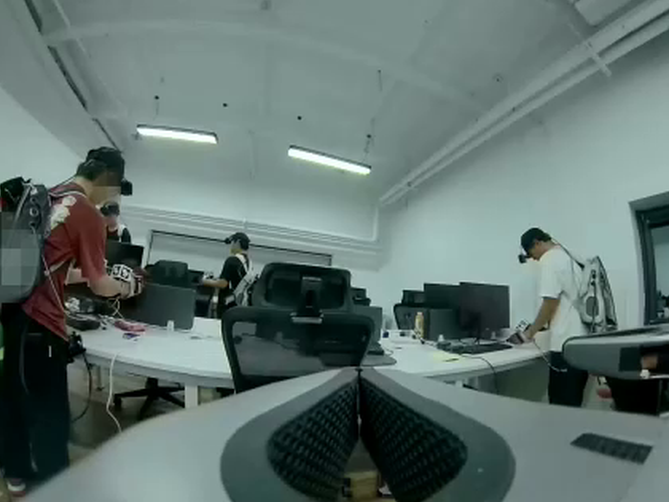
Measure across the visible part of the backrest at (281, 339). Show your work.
Physical span ≈ 49.7 cm
Opposite edges: (227, 352), (372, 319)
Apparent span = √((372 − 227)² + (352 − 319)²) = 149 px
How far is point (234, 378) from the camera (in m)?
0.70
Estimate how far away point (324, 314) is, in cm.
74.2
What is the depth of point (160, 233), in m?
3.82
